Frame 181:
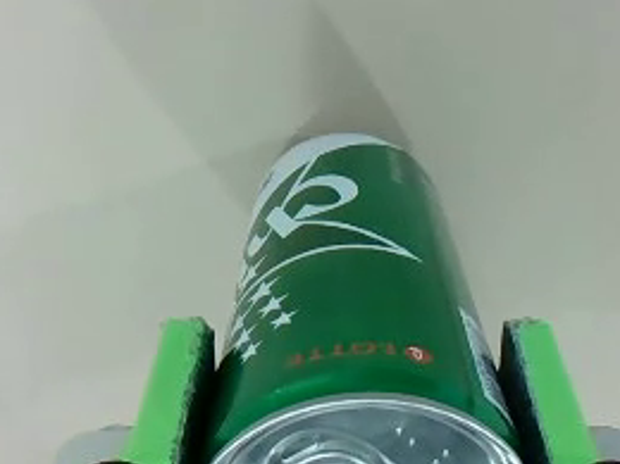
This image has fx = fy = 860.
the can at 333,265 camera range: 0.144 meters.
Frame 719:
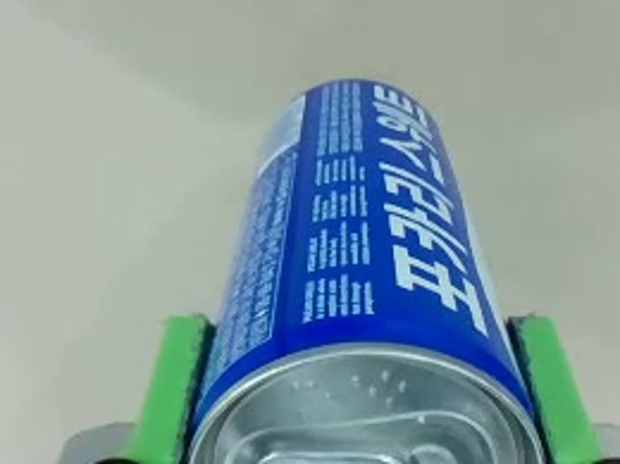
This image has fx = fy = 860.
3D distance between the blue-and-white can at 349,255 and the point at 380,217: 0.013 meters.
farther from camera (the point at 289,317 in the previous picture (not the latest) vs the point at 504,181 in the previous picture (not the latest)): The point at 504,181 in the previous picture (not the latest).
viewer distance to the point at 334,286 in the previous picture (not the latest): 0.137 meters.
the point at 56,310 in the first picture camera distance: 0.268 meters.
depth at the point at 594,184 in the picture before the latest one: 0.254 meters.
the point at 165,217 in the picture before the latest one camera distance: 0.257 meters.
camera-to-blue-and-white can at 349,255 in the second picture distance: 0.131 meters.
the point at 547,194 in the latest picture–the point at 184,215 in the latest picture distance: 0.131 meters.
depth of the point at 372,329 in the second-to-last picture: 0.124 meters.
